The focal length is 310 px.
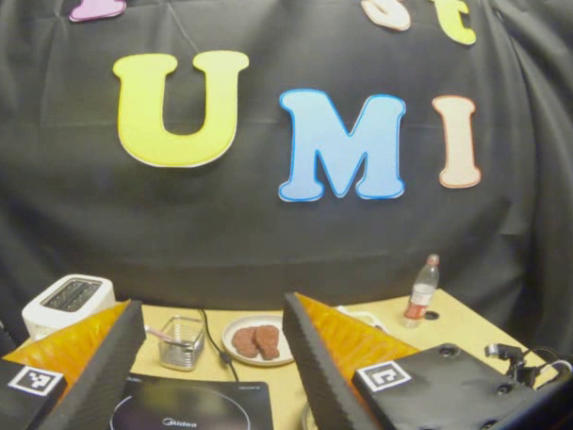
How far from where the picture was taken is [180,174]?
2.315 feet

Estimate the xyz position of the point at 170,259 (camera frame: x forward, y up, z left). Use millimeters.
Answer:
(769, -146, 308)

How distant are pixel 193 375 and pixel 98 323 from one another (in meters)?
0.57

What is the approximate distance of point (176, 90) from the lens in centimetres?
67.6

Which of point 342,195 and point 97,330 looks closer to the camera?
point 97,330

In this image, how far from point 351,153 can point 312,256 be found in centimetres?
33.5

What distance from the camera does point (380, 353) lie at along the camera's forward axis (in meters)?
0.10

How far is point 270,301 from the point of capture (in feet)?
2.86

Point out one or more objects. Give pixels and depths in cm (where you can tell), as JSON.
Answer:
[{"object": "white toaster", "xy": [67, 296], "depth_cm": 49.4}, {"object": "wire basket", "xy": [179, 340]}, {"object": "bottle", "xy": [423, 287], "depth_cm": 73.5}]

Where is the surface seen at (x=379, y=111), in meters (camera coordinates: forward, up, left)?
(0.792, 0.315, -0.281)

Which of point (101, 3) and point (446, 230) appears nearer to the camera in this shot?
point (101, 3)

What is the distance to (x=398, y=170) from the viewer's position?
2.755 ft

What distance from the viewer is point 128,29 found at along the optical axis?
597 mm

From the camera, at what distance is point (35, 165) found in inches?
23.68

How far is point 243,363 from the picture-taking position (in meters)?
0.62

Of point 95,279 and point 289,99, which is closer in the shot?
point 95,279

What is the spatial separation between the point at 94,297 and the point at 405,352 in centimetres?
62.3

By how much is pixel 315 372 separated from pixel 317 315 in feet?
0.14
